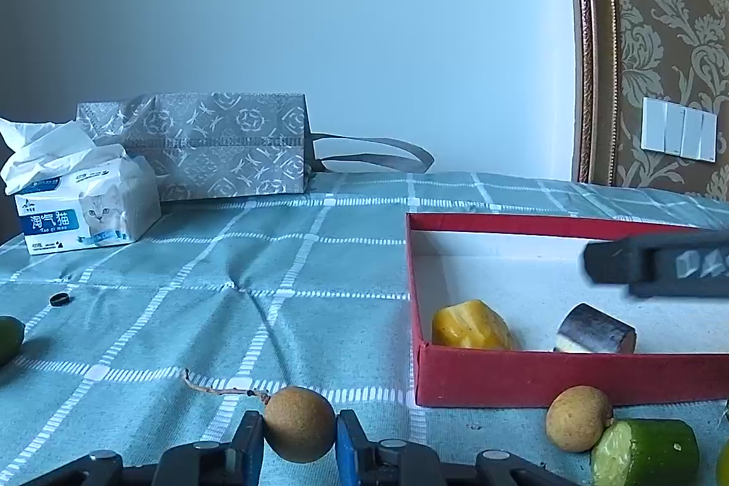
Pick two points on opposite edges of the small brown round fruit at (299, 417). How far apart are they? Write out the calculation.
Actual size: about 2.4 cm
Edges: (299, 387), (299, 462)
Size in the image = 462 - 387 = 75 px
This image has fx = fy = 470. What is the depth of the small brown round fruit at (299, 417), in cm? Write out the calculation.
Distance from the camera = focal length * actual size / size in the image = 470 * 2.4 / 75 = 15.0 cm
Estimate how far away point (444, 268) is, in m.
0.338
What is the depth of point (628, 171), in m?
0.626
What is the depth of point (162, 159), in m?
0.522
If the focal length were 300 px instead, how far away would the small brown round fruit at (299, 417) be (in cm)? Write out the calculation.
Distance from the camera = focal length * actual size / size in the image = 300 * 2.4 / 75 = 9.6 cm
